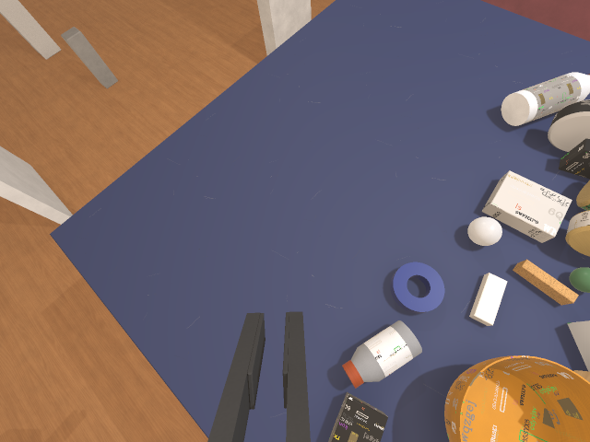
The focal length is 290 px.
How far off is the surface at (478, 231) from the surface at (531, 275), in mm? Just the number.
90
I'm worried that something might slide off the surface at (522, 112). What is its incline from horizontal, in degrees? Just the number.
90
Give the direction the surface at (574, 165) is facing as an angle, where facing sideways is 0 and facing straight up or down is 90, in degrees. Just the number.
0
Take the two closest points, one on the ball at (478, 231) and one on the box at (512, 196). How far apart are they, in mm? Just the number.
22
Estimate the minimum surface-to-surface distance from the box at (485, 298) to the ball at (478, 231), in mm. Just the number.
39
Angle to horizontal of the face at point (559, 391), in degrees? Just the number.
77
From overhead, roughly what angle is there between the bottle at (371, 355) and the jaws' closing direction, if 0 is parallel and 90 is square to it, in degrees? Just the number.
29
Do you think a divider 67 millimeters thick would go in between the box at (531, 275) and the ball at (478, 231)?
No
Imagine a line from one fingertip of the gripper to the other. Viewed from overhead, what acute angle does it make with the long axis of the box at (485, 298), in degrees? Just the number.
58
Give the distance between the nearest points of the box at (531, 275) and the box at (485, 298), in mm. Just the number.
27
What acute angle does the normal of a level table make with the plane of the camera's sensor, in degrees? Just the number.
67
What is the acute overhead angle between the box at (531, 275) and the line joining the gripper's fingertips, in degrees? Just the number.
46
